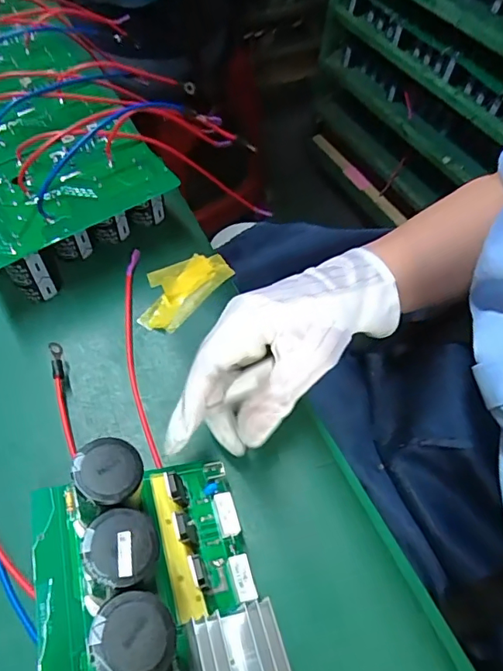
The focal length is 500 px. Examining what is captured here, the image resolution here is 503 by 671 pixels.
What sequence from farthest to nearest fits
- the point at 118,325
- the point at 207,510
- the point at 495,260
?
the point at 118,325
the point at 495,260
the point at 207,510

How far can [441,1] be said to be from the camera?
3.056ft

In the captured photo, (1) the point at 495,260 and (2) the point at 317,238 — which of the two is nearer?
(1) the point at 495,260

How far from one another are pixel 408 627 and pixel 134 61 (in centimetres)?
83.2

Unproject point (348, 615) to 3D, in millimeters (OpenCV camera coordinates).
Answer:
(51, 152, 277)

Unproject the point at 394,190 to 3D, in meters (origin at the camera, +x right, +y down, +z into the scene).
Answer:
(0.314, -0.326, 1.164)

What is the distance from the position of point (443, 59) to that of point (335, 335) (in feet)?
3.072

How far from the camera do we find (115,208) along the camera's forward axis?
364 millimetres

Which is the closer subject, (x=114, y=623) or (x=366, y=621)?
(x=114, y=623)

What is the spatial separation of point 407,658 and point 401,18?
115.3 cm

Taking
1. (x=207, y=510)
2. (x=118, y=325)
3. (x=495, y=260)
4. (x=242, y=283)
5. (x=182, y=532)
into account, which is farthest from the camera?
(x=242, y=283)

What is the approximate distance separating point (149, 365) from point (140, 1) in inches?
25.22

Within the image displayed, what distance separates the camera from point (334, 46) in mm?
1212

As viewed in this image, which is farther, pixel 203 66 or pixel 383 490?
pixel 203 66

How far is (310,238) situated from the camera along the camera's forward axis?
54.4 centimetres

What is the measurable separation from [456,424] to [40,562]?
0.297m

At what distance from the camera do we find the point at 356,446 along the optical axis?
41.5 centimetres

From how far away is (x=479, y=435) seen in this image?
37.7 cm

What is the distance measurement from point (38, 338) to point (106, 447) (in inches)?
6.43

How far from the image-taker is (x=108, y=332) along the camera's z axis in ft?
1.212

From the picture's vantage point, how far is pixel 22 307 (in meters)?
0.378

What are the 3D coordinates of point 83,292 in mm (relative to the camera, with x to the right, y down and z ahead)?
(-138, -35, 392)

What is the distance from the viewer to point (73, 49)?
531 millimetres
